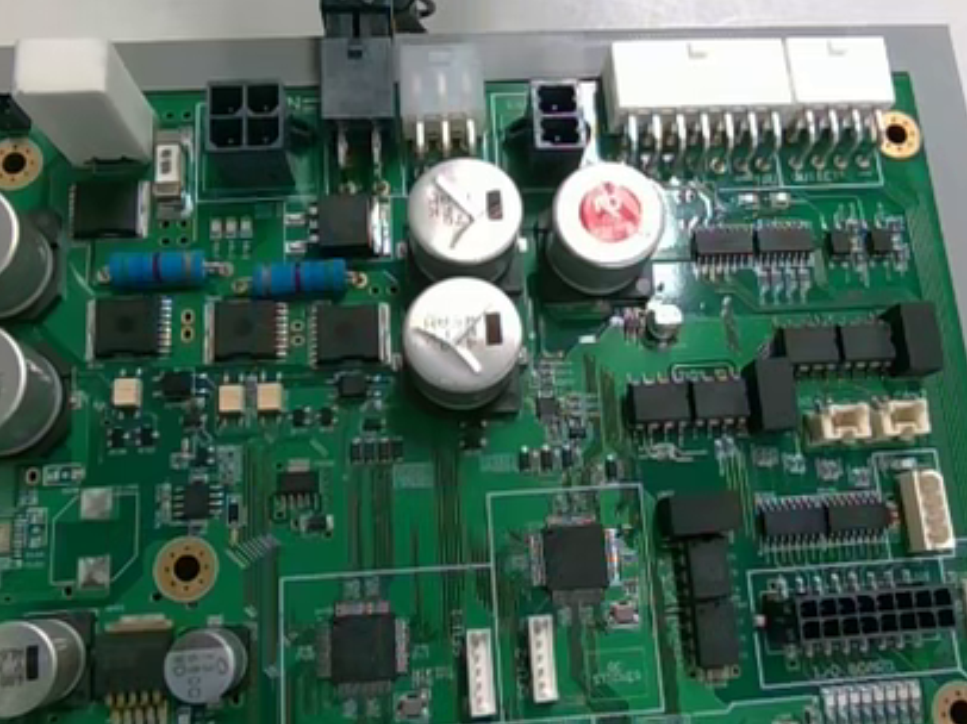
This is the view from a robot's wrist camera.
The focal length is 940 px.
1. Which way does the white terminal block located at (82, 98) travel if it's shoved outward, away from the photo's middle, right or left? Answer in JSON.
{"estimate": "left"}
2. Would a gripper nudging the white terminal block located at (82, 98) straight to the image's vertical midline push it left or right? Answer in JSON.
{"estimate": "right"}
